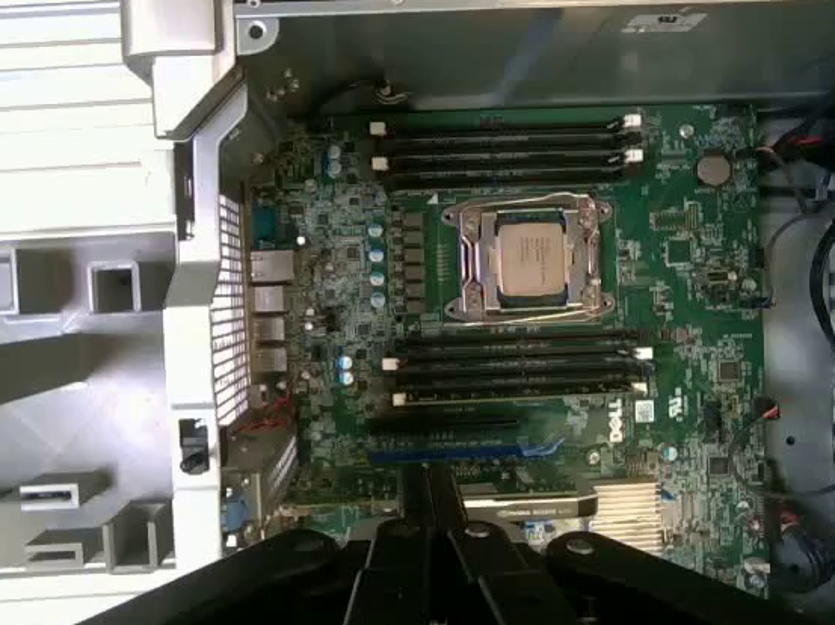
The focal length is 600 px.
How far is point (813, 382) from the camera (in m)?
0.356
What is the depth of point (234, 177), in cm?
29.3
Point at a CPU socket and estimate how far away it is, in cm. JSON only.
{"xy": [529, 248], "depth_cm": 35.0}
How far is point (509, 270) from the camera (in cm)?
35.1
